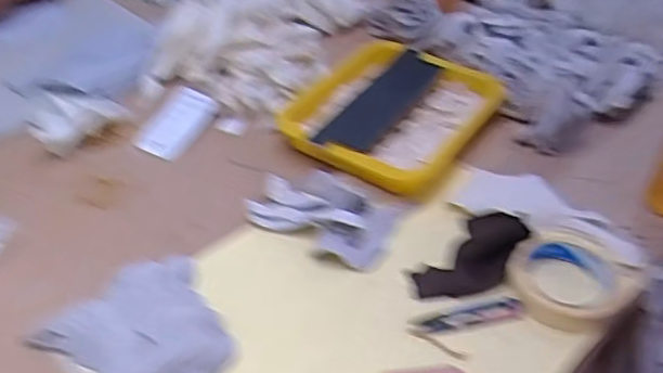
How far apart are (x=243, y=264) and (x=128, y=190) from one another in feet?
0.570

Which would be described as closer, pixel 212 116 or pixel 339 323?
pixel 339 323

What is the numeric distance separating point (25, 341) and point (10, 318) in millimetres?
28

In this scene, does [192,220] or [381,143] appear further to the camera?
[381,143]

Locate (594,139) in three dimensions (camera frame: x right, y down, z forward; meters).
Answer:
(0.320, -0.057, 0.785)

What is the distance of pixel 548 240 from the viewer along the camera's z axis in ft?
2.048

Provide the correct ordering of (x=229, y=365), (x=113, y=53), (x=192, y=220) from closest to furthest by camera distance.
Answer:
(x=229, y=365), (x=192, y=220), (x=113, y=53)

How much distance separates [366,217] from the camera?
64.4cm

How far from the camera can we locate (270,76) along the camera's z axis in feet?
2.754

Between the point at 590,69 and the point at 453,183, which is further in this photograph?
the point at 590,69

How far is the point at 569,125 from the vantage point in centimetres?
73.6

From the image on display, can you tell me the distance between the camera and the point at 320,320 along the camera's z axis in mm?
569

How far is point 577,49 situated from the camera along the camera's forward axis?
85.8 cm

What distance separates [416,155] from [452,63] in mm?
194

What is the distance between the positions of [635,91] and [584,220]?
0.746 feet

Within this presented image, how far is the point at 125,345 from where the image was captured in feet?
1.721

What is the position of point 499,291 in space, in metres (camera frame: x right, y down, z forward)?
(0.156, 0.097, 0.596)

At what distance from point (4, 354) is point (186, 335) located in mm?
145

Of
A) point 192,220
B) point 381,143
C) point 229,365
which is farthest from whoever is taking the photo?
point 381,143

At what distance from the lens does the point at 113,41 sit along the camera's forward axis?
0.908 metres

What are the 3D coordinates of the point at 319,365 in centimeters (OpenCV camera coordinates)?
(-1.0, 14.9, 53.4)

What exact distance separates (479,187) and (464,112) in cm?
12.5

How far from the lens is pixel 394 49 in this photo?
871 millimetres
